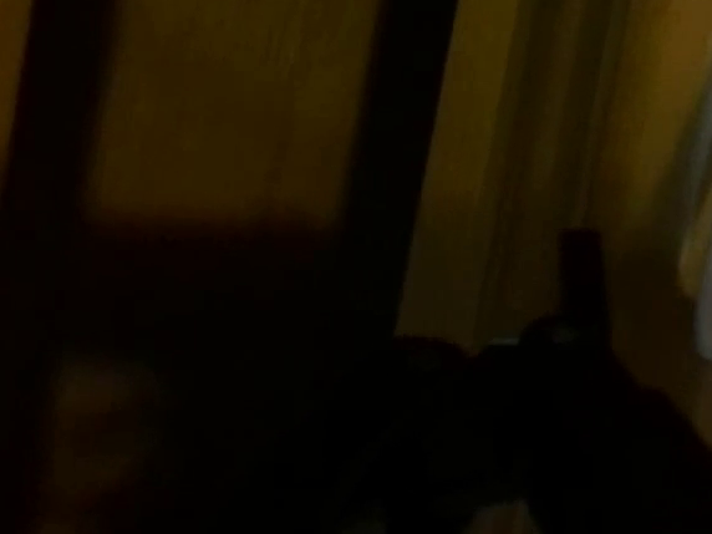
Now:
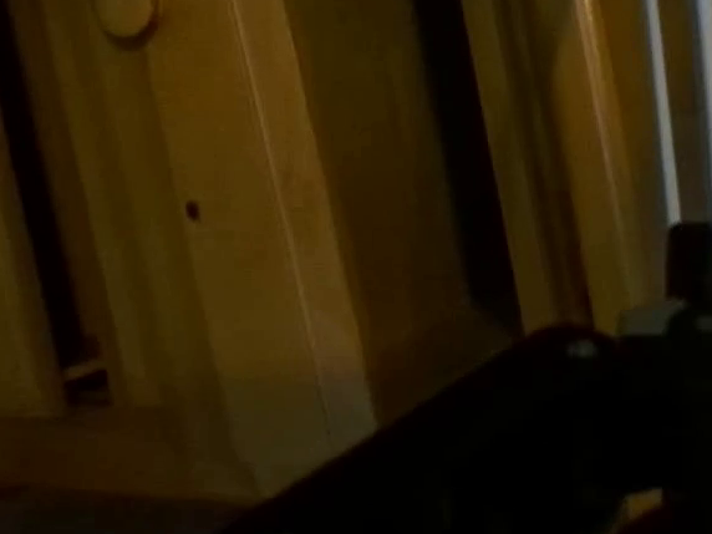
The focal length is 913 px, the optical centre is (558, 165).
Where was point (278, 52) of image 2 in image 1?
out of view
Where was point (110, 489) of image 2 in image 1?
out of view
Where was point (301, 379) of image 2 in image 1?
out of view
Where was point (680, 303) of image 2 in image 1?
on the gripper
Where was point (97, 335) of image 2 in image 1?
out of view
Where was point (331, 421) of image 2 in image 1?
out of view
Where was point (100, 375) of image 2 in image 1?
out of view
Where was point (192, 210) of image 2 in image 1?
out of view
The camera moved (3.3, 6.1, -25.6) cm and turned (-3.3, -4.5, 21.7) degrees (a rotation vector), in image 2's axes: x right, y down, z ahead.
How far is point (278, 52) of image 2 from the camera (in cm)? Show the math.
Match in image 1: out of view, so can't triangulate
Depth ~ 41.9 cm
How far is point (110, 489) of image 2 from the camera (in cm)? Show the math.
Match in image 1: out of view, so can't triangulate
Depth ~ 79.3 cm
